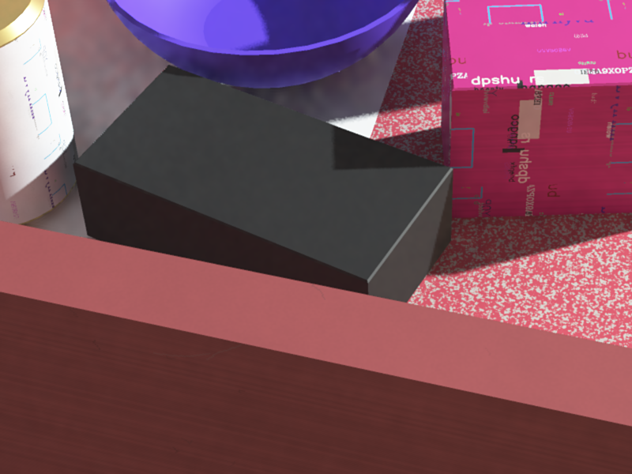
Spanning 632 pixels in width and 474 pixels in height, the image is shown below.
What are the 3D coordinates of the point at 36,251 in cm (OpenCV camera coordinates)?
(-6.3, 0.3, 36.7)

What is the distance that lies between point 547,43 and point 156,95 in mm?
177

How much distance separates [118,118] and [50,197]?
0.051m

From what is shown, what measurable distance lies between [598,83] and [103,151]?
0.216m

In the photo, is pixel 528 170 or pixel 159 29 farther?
pixel 159 29

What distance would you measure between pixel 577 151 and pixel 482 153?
0.137 ft

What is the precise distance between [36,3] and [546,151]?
0.229 m

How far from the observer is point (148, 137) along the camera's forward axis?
2.381 ft

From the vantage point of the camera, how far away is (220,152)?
0.717 meters

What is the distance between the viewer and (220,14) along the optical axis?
0.852m

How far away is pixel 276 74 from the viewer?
764 millimetres

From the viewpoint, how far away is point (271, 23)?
0.845m

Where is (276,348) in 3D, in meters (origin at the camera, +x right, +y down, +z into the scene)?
(-0.008, 0.024, 0.345)

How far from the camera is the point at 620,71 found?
0.696 metres

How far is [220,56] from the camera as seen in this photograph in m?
0.751

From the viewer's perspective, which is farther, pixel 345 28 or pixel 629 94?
pixel 345 28

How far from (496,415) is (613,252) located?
406 mm

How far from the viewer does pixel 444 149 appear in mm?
767

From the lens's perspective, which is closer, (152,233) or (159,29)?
(152,233)

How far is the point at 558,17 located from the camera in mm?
722

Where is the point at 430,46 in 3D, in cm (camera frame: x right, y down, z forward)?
(5.9, -9.7, 83.4)
